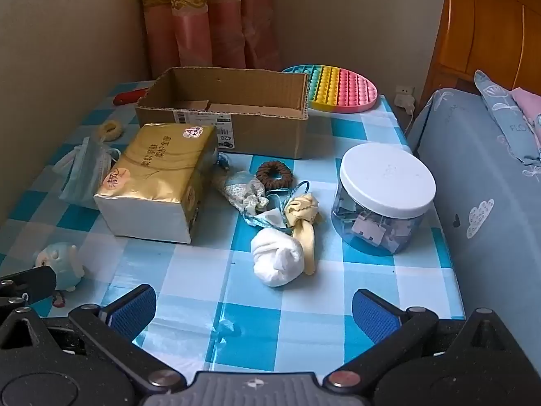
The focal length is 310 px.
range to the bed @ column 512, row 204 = 51 centimetres
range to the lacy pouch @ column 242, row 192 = 32 centimetres
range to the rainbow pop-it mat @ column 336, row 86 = 54 centimetres
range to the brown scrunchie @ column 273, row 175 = 37 centimetres
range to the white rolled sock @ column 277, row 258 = 25 centimetres
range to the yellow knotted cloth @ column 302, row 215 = 29 centimetres
